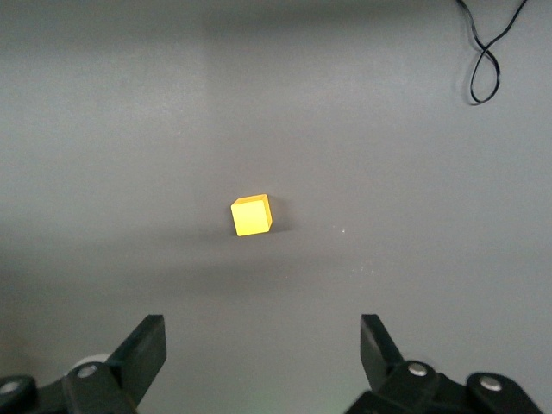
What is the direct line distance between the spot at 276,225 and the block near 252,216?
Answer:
Between the spot at 276,225 and the block near 252,216, the distance is 6.8 centimeters.
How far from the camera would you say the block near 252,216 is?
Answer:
Relative to the camera, the block near 252,216 sits at a depth of 50.3 centimeters.
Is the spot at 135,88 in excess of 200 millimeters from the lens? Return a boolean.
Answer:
True
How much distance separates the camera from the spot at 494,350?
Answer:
The spot at 494,350 has a depth from the camera of 57.9 centimeters.
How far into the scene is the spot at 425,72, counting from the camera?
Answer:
From the lens, the spot at 425,72 is about 48.6 centimeters away.
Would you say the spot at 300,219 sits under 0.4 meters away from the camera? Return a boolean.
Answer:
False
